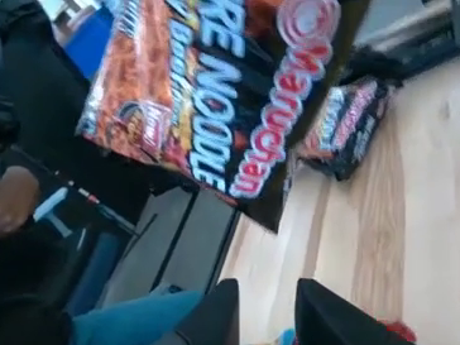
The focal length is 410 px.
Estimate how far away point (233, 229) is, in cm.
55.9
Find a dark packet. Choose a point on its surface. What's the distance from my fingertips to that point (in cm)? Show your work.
Where the fingertips would meet: pixel (269, 297), depth ≈ 10.9 cm
Dark packet: pixel (217, 77), depth ≈ 17.6 cm
Forward = object depth - fingertip depth = 17.6 - 10.9 = 6.7 cm
Right of the fingertips ≈ -1.6 cm
Down from the fingertips ≈ -8.4 cm
Total distance = sqrt(forward^2 + right^2 + down^2) = sqrt(6.7^2 + (-1.6)^2 + (-8.4)^2) = 10.9 cm
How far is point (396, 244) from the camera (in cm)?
36.1
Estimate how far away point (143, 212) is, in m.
3.049
